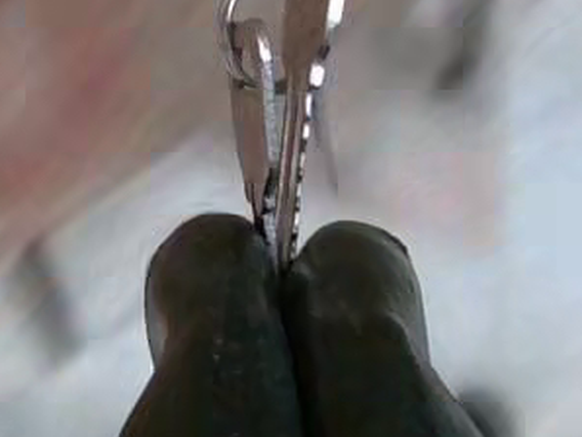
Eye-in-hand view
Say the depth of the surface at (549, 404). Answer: That's 81.6 centimetres.
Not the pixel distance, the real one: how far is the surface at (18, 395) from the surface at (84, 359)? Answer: Close to 6.6 centimetres.
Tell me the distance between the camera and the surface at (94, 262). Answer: The surface at (94, 262) sits about 72.6 centimetres away.
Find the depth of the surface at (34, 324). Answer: Close to 70.2 centimetres.
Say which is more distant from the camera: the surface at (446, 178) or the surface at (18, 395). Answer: My answer is the surface at (446, 178).
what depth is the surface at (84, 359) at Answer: I'd say 70.9 centimetres.
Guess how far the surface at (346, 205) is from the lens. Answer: Somewhere near 80.9 centimetres.
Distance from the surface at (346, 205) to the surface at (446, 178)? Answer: I get 12.1 centimetres.
